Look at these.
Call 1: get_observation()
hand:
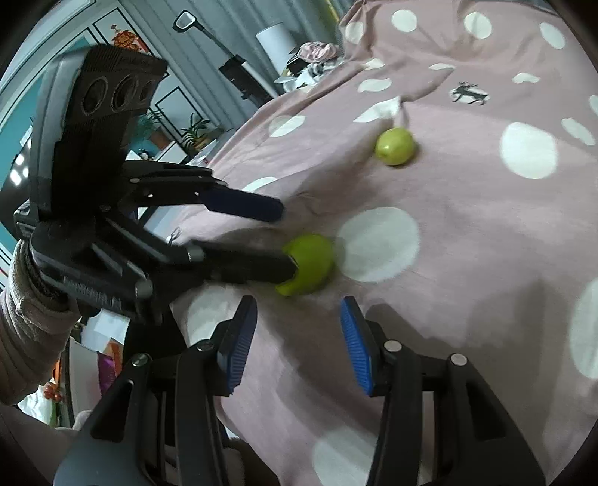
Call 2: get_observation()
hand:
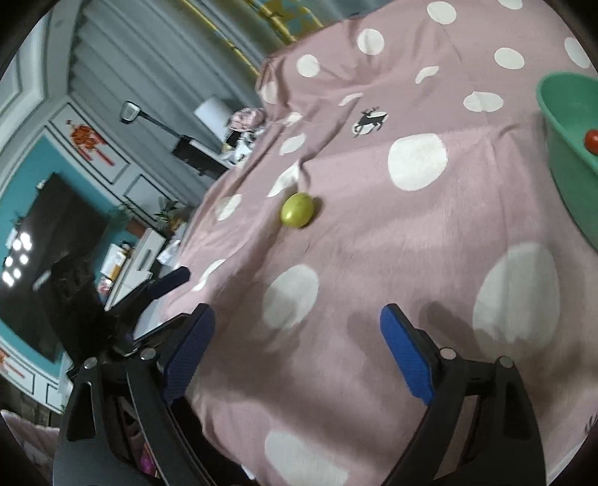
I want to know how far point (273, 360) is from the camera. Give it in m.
0.178 metres

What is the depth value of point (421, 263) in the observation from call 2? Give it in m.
0.150 metres

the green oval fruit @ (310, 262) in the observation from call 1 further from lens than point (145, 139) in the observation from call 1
no

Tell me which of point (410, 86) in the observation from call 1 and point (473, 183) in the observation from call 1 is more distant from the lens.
point (410, 86) in the observation from call 1

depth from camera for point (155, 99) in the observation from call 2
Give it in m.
1.146 metres

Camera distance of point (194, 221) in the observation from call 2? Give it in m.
0.504 metres

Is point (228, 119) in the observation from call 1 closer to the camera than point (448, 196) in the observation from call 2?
no

